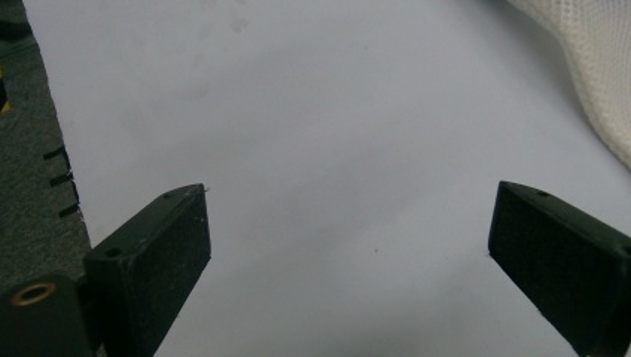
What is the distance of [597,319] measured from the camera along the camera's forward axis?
65 mm

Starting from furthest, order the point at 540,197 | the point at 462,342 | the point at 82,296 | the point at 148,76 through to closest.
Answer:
the point at 148,76 > the point at 462,342 > the point at 540,197 > the point at 82,296

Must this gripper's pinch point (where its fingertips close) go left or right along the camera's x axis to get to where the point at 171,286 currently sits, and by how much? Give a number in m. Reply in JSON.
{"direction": "left", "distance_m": 0.043}

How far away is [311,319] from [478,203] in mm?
103

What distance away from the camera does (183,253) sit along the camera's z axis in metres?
0.081

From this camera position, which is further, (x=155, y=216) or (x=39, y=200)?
(x=39, y=200)

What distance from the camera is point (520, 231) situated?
0.278 ft

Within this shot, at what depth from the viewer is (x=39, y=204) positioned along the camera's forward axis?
1.017m

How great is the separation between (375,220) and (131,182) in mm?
133

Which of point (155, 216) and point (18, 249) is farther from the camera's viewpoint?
point (18, 249)

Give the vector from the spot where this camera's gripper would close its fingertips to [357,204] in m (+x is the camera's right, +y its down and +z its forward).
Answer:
(0.012, 0.006, 0.055)

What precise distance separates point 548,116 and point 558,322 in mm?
149

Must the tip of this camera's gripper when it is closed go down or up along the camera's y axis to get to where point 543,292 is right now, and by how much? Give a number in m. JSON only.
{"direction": "down", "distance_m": 0.021}

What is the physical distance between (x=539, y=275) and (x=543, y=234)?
1.1 centimetres

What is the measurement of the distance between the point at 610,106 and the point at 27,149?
1450 mm

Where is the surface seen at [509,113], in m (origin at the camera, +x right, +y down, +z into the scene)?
(0.111, -0.037, 0.184)

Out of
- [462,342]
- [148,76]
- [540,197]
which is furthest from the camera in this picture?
[148,76]

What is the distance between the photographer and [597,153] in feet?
0.573

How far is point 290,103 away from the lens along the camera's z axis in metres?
0.190

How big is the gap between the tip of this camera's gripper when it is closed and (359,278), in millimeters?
61

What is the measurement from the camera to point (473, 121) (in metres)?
0.183

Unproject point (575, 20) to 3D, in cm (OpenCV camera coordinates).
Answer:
(13.8, -8.4, 17.0)

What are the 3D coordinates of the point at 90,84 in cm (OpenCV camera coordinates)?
(-14.0, -5.9, 19.8)

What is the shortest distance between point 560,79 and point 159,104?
0.239m

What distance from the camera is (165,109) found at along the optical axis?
0.626ft

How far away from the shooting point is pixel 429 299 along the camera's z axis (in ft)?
0.501

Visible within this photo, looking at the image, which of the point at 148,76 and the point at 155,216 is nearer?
the point at 155,216
